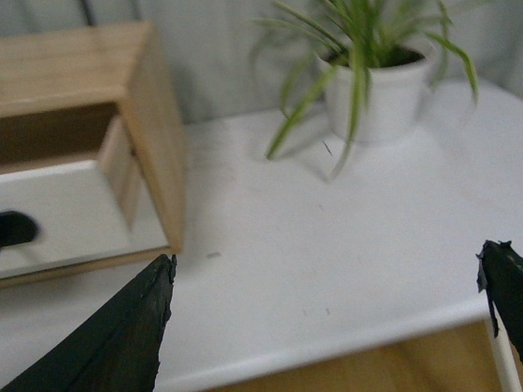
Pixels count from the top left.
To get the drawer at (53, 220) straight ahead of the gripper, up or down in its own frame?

Down.

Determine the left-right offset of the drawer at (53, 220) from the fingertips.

16.8 centimeters left.

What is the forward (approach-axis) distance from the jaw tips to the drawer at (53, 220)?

13.4 centimeters.

